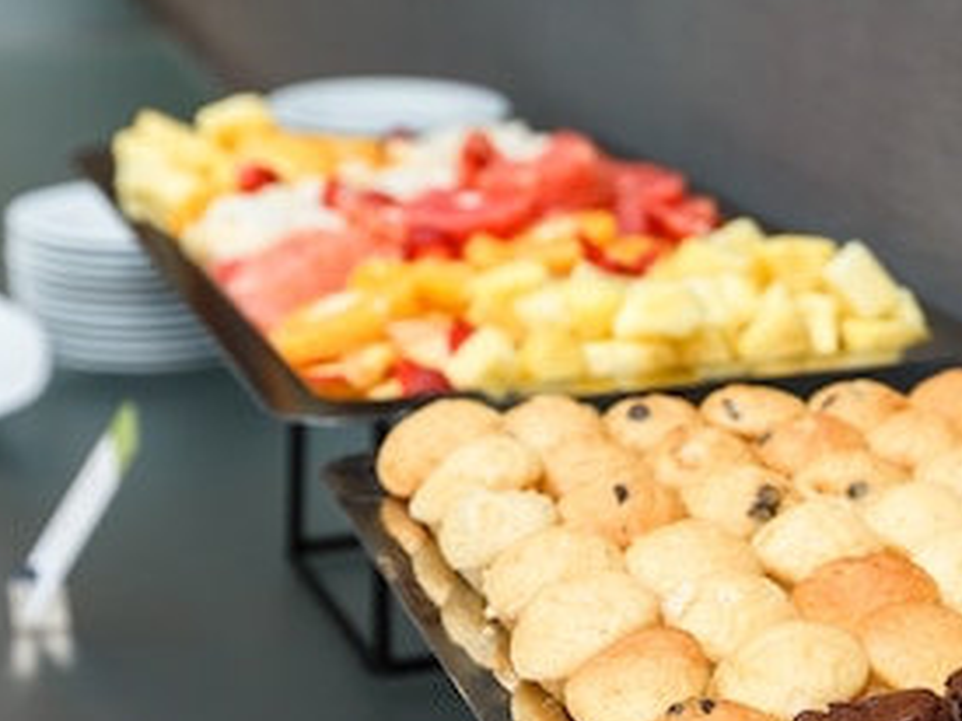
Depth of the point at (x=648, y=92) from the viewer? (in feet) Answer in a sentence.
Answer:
The depth is 5.6 ft.
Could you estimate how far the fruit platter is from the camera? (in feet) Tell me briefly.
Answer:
4.6 ft from the camera.
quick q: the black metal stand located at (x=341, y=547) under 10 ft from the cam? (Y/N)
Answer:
Y
